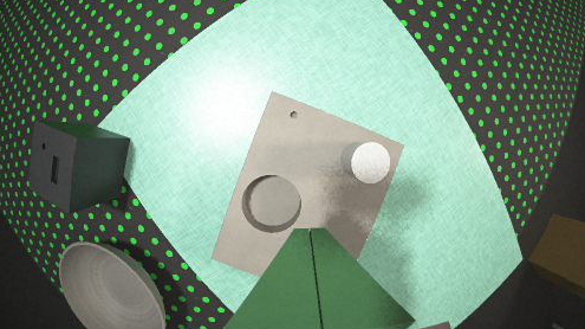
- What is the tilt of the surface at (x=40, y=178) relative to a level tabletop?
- Approx. 0 degrees
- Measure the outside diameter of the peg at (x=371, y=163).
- Approx. 2.8 centimeters
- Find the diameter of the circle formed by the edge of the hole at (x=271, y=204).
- Approx. 4.7 centimeters
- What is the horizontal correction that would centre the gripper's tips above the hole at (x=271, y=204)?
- Approx. 2.2 centimeters
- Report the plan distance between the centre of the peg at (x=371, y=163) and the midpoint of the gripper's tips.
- Approx. 5.6 centimeters
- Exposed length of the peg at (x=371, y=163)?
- Approx. 3.5 centimeters
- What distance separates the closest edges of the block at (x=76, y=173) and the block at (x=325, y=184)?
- Approx. 11.1 centimeters
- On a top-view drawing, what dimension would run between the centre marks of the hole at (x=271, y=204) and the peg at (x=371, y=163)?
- Approx. 7.7 centimeters
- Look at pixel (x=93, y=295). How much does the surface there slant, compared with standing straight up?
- Approx. 42 degrees
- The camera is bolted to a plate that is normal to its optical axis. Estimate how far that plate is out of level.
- Approx. 6 degrees
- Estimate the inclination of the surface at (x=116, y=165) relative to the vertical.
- Approx. 0 degrees
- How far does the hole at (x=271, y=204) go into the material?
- Approx. 1.9 centimeters
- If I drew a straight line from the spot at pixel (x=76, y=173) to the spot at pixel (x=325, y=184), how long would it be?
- Approx. 19.6 centimeters
